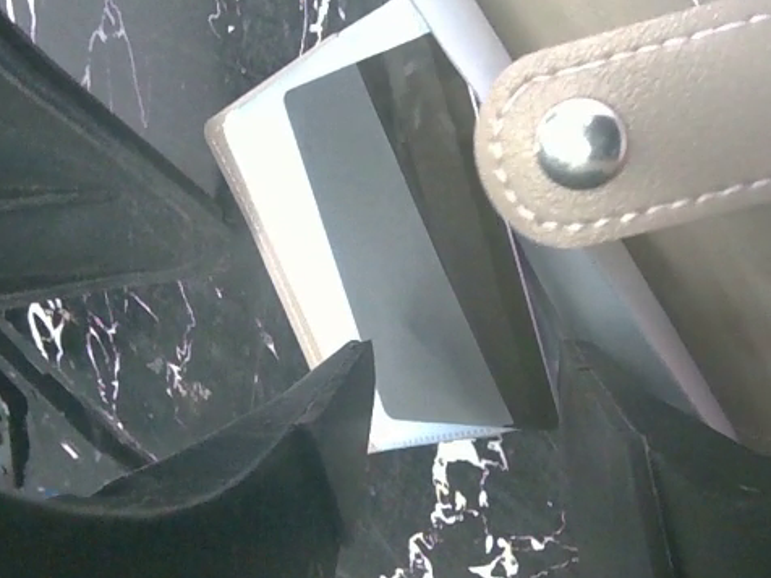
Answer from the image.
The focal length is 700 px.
Need the left-right offset of the taupe card holder located at 685,106 wrt the fingertips.
(A) 2.8 centimetres right (B) 2.8 centimetres left
Answer: A
